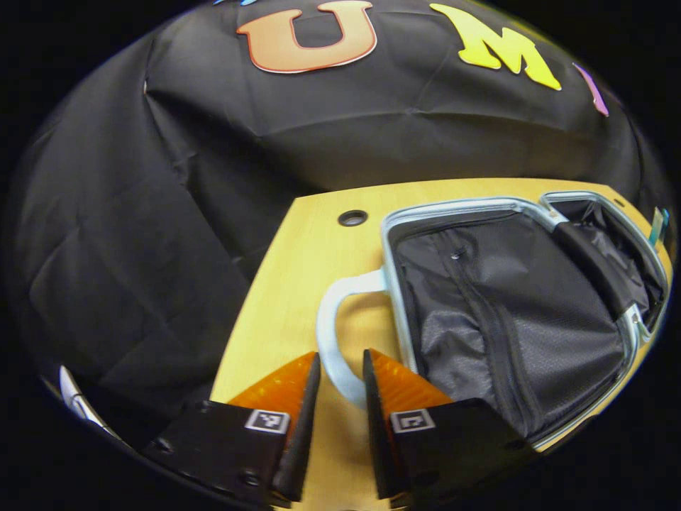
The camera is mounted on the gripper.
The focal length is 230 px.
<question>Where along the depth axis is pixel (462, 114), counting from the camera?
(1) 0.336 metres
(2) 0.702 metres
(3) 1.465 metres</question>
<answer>1</answer>
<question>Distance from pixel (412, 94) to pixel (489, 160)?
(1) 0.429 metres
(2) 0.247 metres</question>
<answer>2</answer>
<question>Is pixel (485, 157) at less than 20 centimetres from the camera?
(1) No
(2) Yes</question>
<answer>1</answer>
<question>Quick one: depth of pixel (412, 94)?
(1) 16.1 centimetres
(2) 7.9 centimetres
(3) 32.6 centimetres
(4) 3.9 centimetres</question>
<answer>3</answer>
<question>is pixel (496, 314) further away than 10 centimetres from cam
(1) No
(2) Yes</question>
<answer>2</answer>
